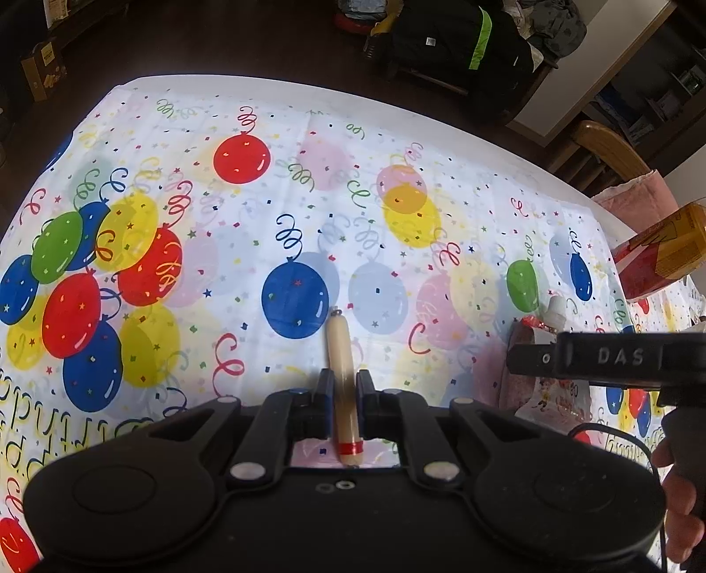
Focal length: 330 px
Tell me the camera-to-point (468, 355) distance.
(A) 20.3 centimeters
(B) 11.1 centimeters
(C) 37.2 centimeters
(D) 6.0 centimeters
A
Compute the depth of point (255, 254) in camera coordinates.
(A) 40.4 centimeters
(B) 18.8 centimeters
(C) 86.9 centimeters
B
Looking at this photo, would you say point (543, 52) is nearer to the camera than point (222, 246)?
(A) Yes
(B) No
B
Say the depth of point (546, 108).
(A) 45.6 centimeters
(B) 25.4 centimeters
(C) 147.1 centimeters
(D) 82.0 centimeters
C
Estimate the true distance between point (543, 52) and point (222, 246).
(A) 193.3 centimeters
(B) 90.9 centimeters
A
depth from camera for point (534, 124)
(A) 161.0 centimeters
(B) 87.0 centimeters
A
